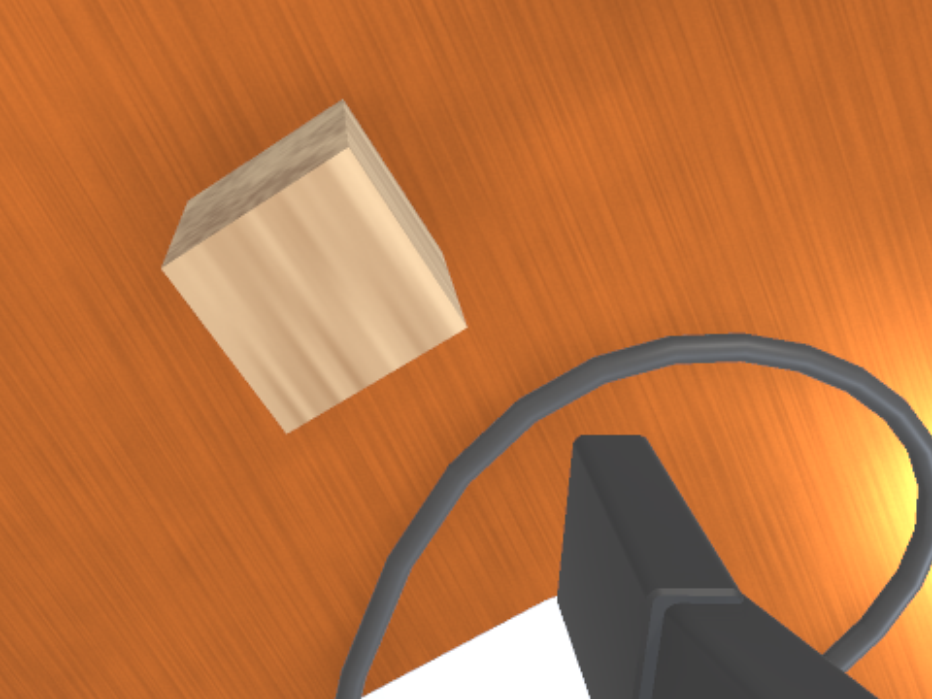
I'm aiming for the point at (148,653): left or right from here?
left
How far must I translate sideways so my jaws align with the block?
0.4 inches to the right
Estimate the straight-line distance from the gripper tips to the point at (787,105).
6.6 inches
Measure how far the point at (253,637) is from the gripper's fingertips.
6.5 inches
